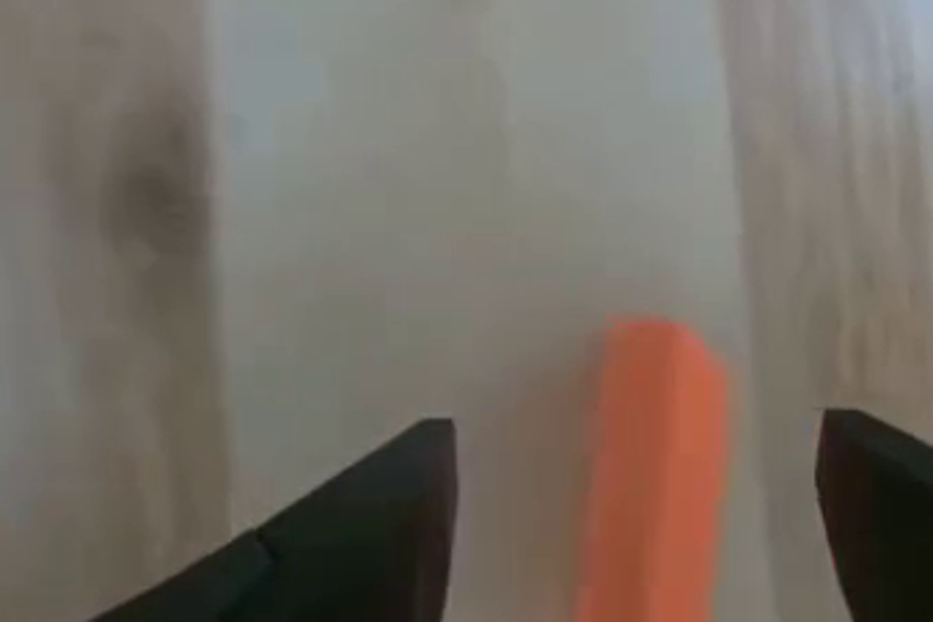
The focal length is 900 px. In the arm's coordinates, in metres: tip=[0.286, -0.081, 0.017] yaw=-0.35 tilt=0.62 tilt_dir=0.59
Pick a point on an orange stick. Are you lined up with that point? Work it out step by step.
Orange stick: at (661, 516)
Where the gripper would land, going straight down: (549, 447)
Offset right in the image ≈ 0.015 m
Offset up in the image ≈ -0.010 m
Image right, in the arm's axes = (cos(yaw), sin(yaw)) = (cos(-0.35), sin(-0.35)) = (0.939, -0.343)
Image up, in the arm's axes = (-sin(yaw), cos(yaw)) = (0.343, 0.939)
Move = offset right × image right + offset up × image up = 0.015 × (0.939, -0.343) + (-0.010) × (0.343, 0.939) = (0.011, -0.015) m
Target = tip + move = (0.286, -0.081) + (0.011, -0.015) = (0.297, -0.096) m
Length of the move = √(0.011² + (-0.015)²) = 0.019 m
Lined up (within 0.02 m)? 0.019 < 0.02, so yes
